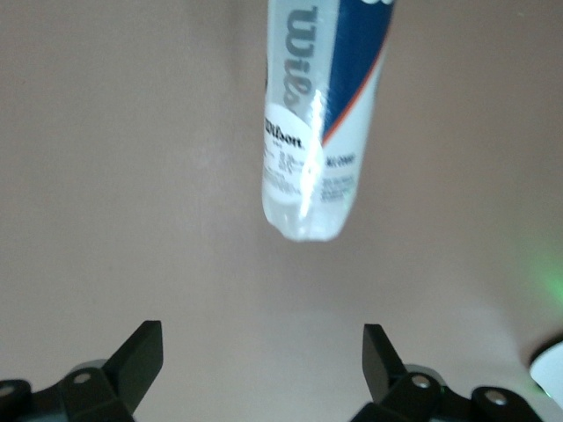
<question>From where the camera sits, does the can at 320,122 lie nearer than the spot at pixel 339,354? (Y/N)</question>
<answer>Y</answer>
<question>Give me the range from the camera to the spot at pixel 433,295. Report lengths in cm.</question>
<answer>41.7 cm</answer>
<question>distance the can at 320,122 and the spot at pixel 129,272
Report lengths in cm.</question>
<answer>27.2 cm</answer>
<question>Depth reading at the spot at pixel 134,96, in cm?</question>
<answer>25.9 cm</answer>
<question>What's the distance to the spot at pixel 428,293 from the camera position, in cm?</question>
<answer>41.5 cm</answer>
